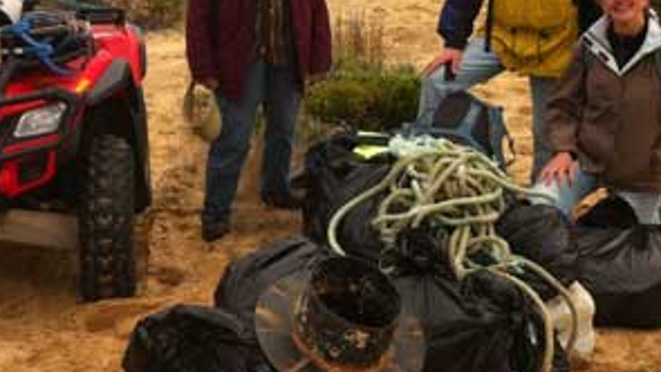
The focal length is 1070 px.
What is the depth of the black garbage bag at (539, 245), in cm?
351.0
